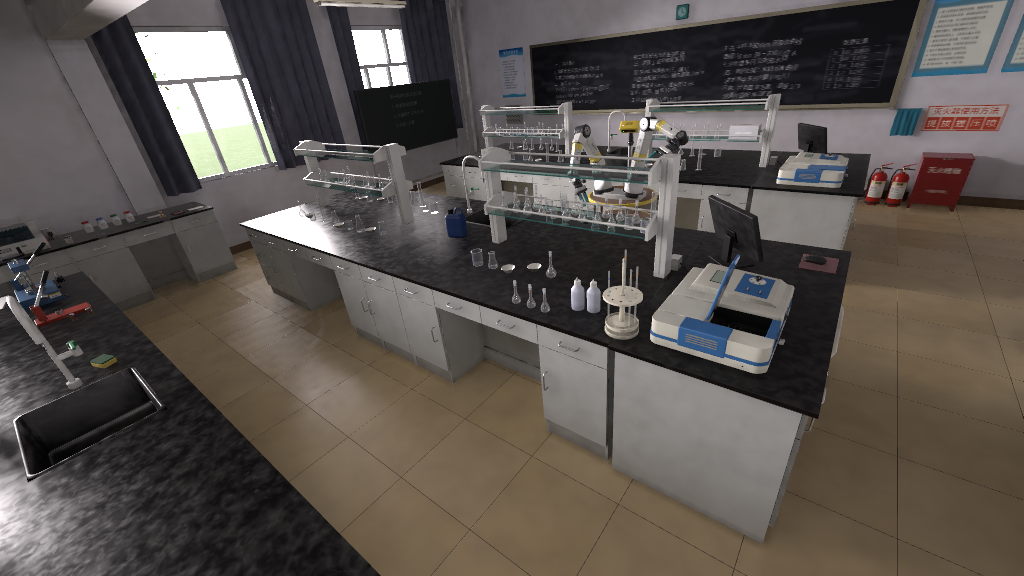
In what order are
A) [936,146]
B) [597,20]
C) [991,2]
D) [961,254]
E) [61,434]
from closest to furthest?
[61,434], [961,254], [991,2], [936,146], [597,20]

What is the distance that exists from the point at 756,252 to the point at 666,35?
208.76 inches

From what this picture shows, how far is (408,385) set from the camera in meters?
3.042

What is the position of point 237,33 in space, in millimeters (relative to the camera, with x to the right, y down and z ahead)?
(-3429, -3180, 5261)

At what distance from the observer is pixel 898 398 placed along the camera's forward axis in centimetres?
251.2

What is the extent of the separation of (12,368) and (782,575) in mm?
3828

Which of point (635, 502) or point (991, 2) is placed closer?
point (635, 502)

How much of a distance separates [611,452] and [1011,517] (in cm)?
172.6

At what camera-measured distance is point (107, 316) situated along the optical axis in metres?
2.635

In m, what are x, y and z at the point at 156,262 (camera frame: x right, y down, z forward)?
(-4.244, -0.304, 5.027)

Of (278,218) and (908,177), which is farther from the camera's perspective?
(908,177)

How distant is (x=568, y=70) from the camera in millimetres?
7253

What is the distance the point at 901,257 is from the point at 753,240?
9.969 feet

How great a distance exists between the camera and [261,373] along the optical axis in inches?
131.53

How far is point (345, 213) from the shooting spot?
4204 millimetres

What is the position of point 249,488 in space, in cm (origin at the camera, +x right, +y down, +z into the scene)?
(-86.5, 66.1, 138.7)

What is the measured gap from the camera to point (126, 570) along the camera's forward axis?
1181 mm

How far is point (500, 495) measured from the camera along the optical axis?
7.193 feet

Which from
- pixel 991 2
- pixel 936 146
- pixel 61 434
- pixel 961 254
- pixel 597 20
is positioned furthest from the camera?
pixel 597 20

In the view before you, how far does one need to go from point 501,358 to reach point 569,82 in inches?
235.34

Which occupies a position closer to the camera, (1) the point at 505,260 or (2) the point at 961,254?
(1) the point at 505,260

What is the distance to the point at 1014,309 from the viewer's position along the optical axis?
124.39 inches

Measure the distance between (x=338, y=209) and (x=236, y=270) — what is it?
6.737 feet
